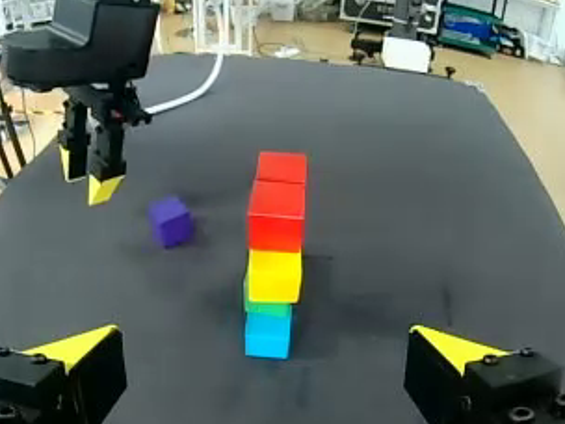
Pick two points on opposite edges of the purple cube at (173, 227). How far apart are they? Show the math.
Physical span ≈ 4.4 cm
Edge pixels: (163, 200), (180, 245)
Span in the image = √((180 - 163)² + (245 - 200)²) = 48 px
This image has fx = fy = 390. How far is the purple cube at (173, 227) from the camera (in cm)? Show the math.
Distance from the camera = focal length · physical span / span in the image = 390 · 4.4 / 48 = 35.8 cm
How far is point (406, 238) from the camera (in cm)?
36.6
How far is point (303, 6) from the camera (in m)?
3.608
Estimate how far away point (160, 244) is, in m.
0.348
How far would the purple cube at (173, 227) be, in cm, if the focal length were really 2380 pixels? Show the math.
Distance from the camera = focal length · physical span / span in the image = 2380 · 4.4 / 48 = 218.2 cm
